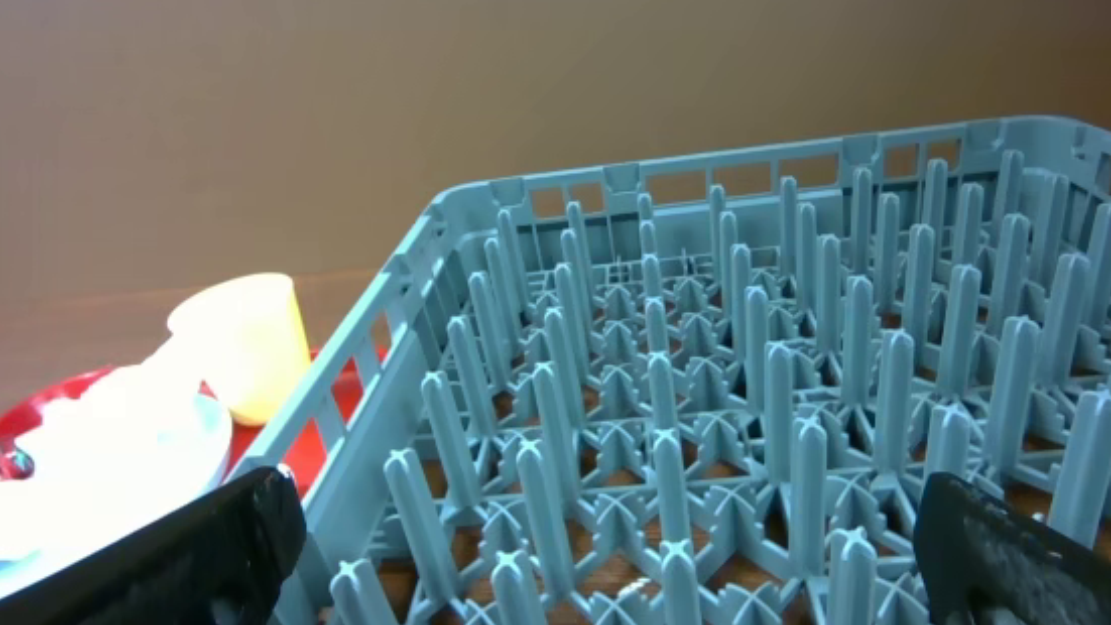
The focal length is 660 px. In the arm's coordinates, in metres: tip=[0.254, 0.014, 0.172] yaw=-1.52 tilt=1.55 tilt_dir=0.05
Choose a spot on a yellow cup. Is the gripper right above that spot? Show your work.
Yellow cup: at (247, 337)
Going straight down, the gripper lands: below the picture
Offset right in the picture ≈ -0.234 m
Offset up in the picture ≈ 0.264 m
Picture right, in the arm's axes = (cos(yaw), sin(yaw)) = (cos(-1.52), sin(-1.52)) = (0.051, -0.999)
Picture up, in the arm's axes = (-sin(yaw), cos(yaw)) = (0.999, 0.051)
Move = offset right × picture right + offset up × picture up = -0.234 × (0.051, -0.999) + 0.264 × (0.999, 0.051) = (0.252, 0.247) m
Target = tip + move = (0.254, 0.014) + (0.252, 0.247) = (0.506, 0.261) m
Length of the move = √(0.252² + 0.247²) = 0.353 m
Lined up (within 0.02 m)? 0.353 ≥ 0.02, so no
